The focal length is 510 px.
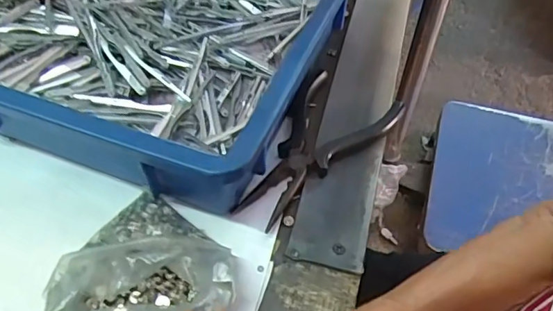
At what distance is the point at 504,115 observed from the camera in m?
1.168

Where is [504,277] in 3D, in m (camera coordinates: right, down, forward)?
(0.130, 0.069, 0.288)

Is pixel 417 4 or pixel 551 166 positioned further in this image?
pixel 417 4

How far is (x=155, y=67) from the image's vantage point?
414 millimetres

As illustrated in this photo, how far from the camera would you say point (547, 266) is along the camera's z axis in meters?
0.301

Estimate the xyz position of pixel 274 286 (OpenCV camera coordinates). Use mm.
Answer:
(-1, 84, 325)

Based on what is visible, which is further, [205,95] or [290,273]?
[205,95]

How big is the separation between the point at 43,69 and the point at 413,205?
0.873 metres

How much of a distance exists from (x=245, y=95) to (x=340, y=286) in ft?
0.578

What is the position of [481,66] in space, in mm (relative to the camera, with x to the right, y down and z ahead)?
(595, -257, 1469)

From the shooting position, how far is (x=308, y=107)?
0.424 metres

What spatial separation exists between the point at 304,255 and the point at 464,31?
141.9 centimetres

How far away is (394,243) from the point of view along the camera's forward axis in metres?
1.099

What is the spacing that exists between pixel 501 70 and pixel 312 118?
48.50 inches

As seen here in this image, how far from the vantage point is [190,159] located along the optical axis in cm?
29.2

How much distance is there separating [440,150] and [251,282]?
0.870 m

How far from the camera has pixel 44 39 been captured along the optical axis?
1.407ft

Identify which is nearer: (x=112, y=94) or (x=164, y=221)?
(x=164, y=221)

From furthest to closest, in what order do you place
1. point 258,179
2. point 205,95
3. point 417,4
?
point 417,4 → point 205,95 → point 258,179

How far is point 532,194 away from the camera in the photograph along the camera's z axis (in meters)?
1.025

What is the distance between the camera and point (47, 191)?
14.73 inches

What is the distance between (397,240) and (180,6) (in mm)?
788

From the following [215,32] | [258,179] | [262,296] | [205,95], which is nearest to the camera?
[262,296]
